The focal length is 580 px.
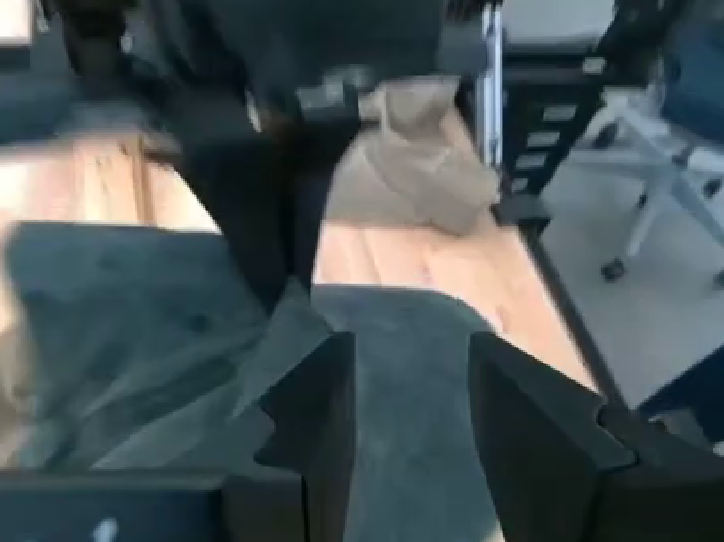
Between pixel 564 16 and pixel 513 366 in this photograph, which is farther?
pixel 564 16

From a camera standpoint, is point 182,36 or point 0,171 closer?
point 182,36

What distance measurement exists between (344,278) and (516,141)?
361 millimetres

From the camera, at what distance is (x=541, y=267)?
0.538 meters

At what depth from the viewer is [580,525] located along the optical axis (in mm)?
64

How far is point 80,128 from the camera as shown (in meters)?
0.149

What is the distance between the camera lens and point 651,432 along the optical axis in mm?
66

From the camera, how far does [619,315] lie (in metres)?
1.593

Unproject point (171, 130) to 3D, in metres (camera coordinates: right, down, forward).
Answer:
(-0.054, -0.040, 0.164)

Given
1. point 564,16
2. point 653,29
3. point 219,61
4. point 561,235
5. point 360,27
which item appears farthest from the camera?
point 564,16

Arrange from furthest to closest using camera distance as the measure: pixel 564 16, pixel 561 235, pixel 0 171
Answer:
pixel 564 16, pixel 561 235, pixel 0 171

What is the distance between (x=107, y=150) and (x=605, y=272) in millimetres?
1487

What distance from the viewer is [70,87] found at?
14.6 cm

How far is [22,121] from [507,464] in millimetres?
134

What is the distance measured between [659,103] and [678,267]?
57.6 cm

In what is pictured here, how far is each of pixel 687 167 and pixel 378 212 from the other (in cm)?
165.2

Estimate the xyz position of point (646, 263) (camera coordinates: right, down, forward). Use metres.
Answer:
(0.858, -0.021, 1.728)

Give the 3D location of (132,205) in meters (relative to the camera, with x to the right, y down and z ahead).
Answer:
(-0.195, -0.056, 0.488)

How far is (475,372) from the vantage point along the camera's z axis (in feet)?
0.324

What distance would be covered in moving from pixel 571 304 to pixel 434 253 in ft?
0.434

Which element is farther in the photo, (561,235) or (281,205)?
(561,235)

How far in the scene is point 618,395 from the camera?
0.475 meters

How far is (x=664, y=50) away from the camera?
2.247ft
